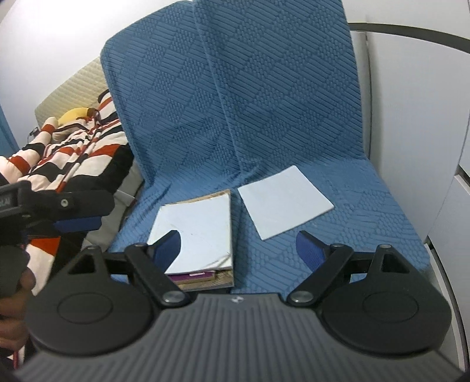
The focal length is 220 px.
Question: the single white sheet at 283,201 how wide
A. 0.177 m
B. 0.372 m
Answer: A. 0.177 m

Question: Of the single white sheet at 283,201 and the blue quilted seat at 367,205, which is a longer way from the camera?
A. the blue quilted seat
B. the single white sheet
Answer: B. the single white sheet

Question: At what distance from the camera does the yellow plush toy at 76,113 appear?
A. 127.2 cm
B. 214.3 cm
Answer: A. 127.2 cm

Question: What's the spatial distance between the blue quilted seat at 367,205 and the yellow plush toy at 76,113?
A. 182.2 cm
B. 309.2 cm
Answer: A. 182.2 cm

